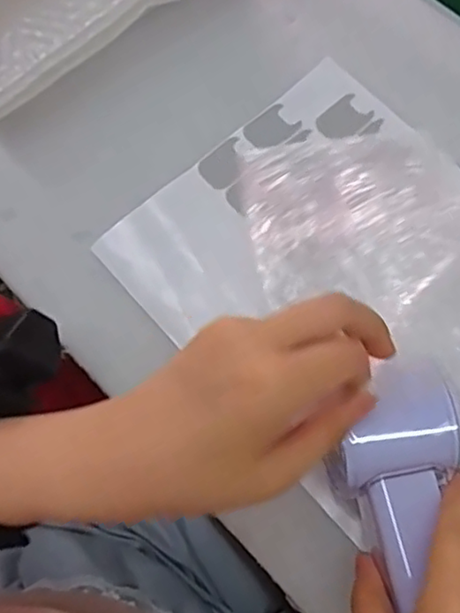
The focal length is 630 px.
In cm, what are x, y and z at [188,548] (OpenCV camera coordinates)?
(-3.1, 19.5, 50.7)

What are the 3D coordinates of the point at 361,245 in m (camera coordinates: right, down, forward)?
(0.069, -0.031, 0.324)

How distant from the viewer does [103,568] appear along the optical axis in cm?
45.1

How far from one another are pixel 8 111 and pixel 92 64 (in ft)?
0.197

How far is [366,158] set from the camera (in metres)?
0.369

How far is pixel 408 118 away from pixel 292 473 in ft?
0.833

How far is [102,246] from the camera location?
0.391 meters

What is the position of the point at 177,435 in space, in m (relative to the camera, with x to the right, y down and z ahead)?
(-0.017, 0.046, 0.226)

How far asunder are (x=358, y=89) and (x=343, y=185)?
85mm

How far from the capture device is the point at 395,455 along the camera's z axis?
0.887 ft

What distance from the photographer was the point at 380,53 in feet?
1.350

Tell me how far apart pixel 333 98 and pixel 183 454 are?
10.57 inches

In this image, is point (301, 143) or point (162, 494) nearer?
point (162, 494)

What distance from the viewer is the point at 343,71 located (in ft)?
1.346

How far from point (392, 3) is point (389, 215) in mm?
188

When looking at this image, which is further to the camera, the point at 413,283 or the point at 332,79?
the point at 332,79

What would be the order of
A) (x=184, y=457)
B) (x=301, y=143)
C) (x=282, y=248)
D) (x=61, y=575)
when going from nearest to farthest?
(x=184, y=457) → (x=282, y=248) → (x=301, y=143) → (x=61, y=575)

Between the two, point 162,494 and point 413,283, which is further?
point 413,283

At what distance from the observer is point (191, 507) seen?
234mm

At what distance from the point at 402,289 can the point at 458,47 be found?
0.673ft

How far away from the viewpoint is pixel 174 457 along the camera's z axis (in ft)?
0.745

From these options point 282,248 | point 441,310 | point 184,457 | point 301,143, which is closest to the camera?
point 184,457

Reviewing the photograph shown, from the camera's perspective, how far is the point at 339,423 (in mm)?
242
